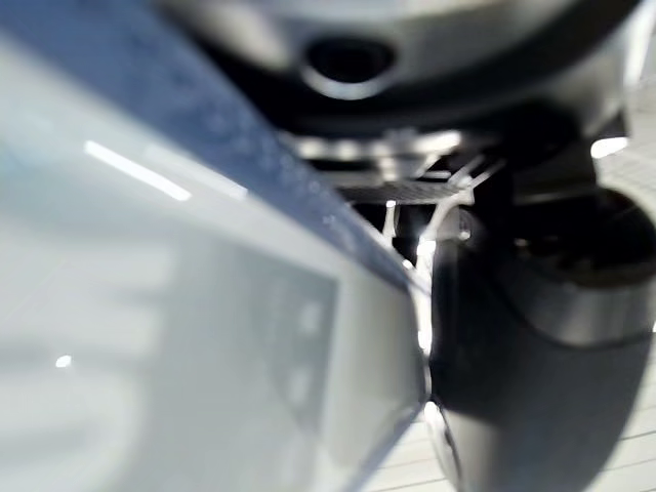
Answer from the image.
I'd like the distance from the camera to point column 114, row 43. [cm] 3.4 centimeters.
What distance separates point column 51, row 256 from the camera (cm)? 3.9 centimeters.
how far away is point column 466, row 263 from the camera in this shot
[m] 0.048 meters.
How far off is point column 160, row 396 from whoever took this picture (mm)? 46 millimeters.
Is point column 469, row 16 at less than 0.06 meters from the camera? Yep.
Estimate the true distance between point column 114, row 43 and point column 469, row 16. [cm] 3.9 centimeters.
